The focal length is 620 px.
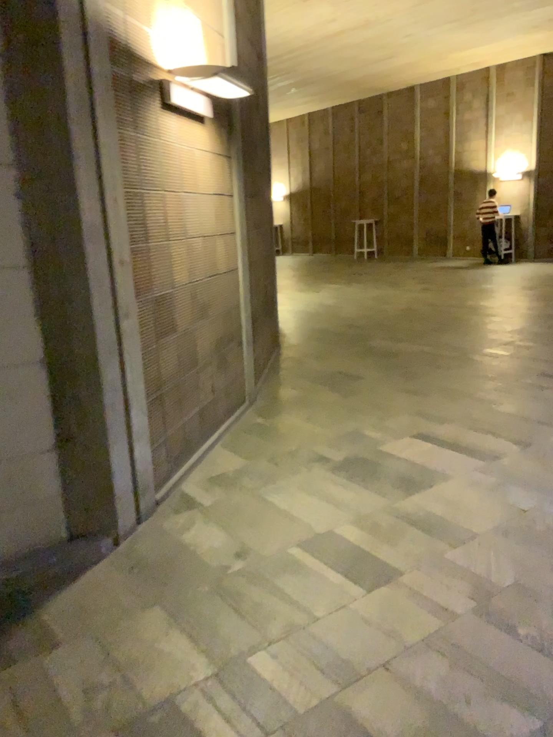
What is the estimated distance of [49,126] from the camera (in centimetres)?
238

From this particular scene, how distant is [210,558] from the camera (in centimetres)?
264

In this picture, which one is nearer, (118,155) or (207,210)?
(118,155)

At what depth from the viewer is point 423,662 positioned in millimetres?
1965

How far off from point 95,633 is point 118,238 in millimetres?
1597

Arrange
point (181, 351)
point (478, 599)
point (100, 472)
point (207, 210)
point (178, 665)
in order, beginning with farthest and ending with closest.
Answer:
1. point (207, 210)
2. point (181, 351)
3. point (100, 472)
4. point (478, 599)
5. point (178, 665)

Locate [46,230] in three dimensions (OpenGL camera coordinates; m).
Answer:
(-0.91, 0.52, -2.45)

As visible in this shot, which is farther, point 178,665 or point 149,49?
point 149,49

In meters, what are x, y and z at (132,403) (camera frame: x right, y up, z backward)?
(-0.68, -0.20, -2.94)

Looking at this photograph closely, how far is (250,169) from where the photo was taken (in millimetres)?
4848

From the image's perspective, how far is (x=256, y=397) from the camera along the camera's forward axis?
193 inches

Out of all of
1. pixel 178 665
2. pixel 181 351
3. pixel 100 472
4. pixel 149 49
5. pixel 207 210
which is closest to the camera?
pixel 178 665

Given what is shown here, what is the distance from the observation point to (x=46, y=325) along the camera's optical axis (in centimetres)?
255

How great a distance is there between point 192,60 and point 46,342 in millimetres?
2022

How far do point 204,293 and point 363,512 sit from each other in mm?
1683

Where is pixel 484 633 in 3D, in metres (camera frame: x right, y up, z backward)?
(0.70, -0.92, -2.08)

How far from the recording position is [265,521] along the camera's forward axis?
116 inches

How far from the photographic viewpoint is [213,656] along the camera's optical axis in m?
2.04

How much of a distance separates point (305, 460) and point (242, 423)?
33.0 inches

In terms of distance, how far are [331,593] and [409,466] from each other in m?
1.29

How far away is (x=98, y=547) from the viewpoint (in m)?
2.70

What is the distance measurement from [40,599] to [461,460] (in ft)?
7.54

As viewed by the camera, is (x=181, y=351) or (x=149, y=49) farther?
(x=181, y=351)
